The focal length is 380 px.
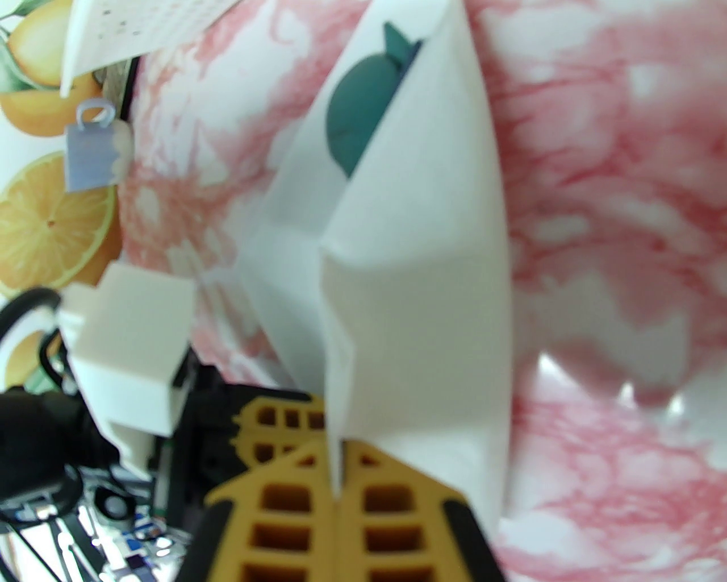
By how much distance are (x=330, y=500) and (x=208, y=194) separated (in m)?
0.233

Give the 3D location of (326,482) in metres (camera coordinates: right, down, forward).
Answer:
(-0.003, 0.042, 0.068)

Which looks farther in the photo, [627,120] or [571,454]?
[571,454]

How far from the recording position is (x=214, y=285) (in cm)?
27.4

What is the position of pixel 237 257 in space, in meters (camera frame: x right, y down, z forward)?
(-0.066, -0.010, 0.234)

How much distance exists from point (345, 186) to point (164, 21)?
0.495 feet

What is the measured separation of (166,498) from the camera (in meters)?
0.122

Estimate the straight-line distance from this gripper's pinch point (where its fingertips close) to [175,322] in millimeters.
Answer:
61

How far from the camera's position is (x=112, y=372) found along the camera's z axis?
8.1 cm

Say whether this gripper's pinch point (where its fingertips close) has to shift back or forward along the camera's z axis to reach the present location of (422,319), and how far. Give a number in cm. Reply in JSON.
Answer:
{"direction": "forward", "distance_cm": 3.2}

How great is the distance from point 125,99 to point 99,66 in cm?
25.8

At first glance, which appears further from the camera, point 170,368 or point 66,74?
point 66,74

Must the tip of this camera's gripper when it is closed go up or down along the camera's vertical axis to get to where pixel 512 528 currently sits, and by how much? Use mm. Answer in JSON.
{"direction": "down", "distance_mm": 61}

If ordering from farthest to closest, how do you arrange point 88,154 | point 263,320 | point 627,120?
point 88,154 > point 263,320 > point 627,120

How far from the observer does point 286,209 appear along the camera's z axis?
0.186 metres

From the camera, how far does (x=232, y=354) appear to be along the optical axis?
0.911 feet

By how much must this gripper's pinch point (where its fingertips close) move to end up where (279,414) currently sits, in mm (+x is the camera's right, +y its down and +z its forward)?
(-30, 15, 73)

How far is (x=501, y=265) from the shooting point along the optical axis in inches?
4.20

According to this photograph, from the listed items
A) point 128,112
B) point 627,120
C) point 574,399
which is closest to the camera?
point 627,120

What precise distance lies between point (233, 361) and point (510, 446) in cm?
21.9

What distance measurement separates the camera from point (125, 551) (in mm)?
2728

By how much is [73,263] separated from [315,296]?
591 mm

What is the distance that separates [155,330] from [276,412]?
87mm

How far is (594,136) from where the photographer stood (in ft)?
0.259

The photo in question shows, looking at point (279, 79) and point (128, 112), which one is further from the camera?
point (128, 112)

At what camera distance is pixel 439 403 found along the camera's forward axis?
124mm

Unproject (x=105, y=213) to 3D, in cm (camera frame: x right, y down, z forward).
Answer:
(-42.1, -10.9, 57.3)
